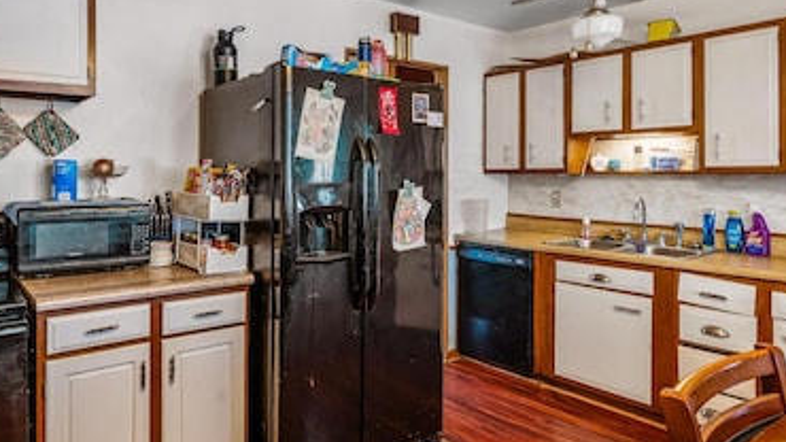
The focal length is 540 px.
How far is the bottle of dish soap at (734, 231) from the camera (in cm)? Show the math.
Opposite edges: (734, 209), (733, 252)
Real size ≈ 24.7 cm
Apparent size = sqrt((734 - 733)^2 + (252 - 209)^2) = 43 px
Depth = focal length * real size / apparent size = 540 * 24.7 / 43 = 310.2 cm
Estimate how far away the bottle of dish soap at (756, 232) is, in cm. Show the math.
Opposite edges: (758, 210), (757, 256)
Real size ≈ 25.3 cm
Apparent size = sqrt((758 - 757)^2 + (256 - 210)^2) = 46 px
Depth = focal length * real size / apparent size = 540 * 25.3 / 46 = 297.0 cm
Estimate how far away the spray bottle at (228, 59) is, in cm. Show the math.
Opposite edges: (229, 27), (222, 84)
Real size ≈ 29.3 cm
Apparent size = sqrt((229 - 222)^2 + (84 - 27)^2) = 57 px
Depth = focal length * real size / apparent size = 540 * 29.3 / 57 = 277.6 cm
